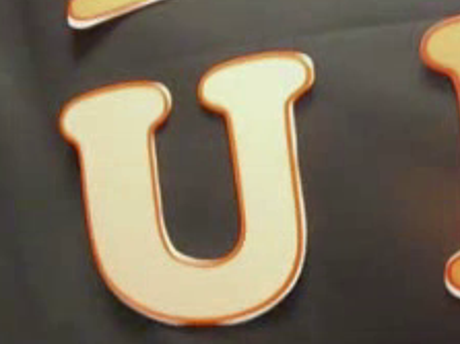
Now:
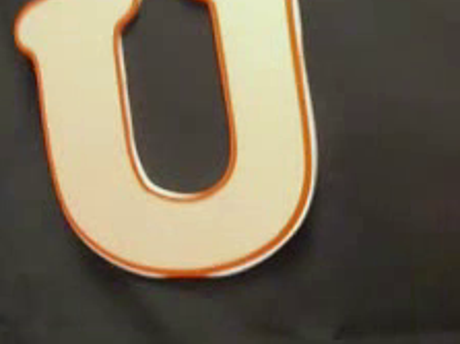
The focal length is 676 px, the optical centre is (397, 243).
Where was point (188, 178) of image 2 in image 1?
[205, 249]
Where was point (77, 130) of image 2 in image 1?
[113, 206]
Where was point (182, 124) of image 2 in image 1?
[201, 207]
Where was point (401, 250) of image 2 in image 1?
[365, 305]
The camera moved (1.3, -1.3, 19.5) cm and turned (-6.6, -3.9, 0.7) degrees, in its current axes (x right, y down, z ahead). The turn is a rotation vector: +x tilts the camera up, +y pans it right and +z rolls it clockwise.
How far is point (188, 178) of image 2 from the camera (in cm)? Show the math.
Same point in image 1: (205, 249)
Lens distortion: too large to triangulate
Estimated depth ≈ 57.4 cm
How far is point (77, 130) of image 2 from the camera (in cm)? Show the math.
Same point in image 1: (113, 206)
Lens distortion: too large to triangulate
Estimated depth ≈ 59.0 cm
